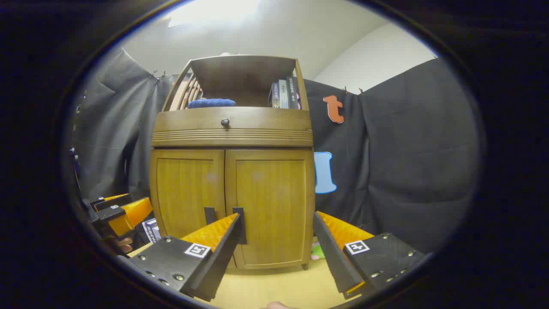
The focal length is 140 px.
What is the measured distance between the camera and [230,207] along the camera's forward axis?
1.197 ft

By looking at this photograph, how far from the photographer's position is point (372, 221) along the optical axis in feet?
2.709

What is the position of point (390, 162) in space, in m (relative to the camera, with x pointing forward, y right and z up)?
(0.773, 0.880, -0.036)

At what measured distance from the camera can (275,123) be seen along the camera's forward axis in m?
0.428

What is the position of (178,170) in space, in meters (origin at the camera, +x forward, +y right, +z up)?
(0.346, -0.295, -0.044)

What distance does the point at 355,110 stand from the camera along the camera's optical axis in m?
1.052

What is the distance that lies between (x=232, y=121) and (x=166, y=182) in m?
0.311

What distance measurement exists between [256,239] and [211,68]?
3.143 feet

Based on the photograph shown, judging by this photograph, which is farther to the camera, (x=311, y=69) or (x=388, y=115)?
(x=311, y=69)

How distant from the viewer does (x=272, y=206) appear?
389mm

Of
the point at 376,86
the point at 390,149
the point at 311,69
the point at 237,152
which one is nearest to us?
the point at 237,152

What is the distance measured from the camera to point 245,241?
0.339 metres

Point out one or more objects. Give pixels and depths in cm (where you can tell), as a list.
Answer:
- wooden shoe cabinet (231, 171): 38.3 cm
- round dark knob (224, 122): 37.8 cm
- pale wooden table (278, 287)
- folded blue cloth (211, 103): 42.3 cm
- open shelf (240, 79): 71.4 cm

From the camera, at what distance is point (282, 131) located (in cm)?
42.5

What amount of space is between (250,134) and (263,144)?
5.2cm

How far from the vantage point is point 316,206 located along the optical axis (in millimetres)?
849

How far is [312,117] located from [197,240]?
1014 mm

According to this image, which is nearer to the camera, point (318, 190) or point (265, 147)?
point (265, 147)
